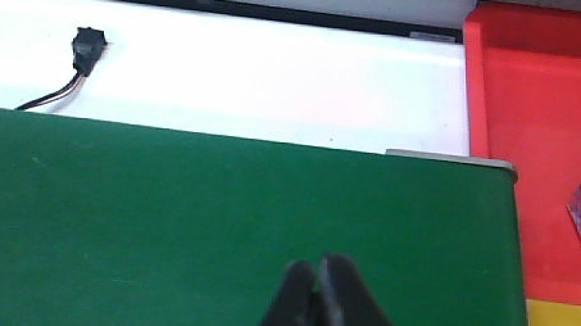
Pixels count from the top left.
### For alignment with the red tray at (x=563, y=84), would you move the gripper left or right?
right

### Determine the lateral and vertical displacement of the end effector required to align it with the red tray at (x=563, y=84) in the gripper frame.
right: 19.6 cm and down: 6.9 cm

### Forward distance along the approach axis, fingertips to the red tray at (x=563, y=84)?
39.8 cm

